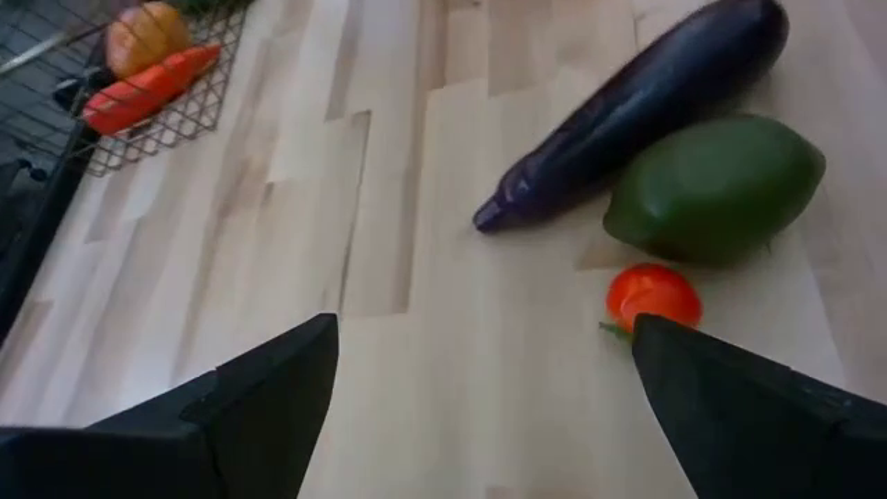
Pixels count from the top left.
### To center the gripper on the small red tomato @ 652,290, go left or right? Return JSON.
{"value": "right"}

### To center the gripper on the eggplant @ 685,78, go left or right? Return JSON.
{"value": "right"}

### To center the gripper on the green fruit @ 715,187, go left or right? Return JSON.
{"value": "right"}

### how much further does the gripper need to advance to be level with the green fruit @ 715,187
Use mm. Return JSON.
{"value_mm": 57}

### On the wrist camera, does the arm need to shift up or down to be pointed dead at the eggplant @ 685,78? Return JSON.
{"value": "up"}

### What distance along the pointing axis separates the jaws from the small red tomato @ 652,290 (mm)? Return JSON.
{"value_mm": 55}

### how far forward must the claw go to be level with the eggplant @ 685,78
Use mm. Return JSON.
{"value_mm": 108}

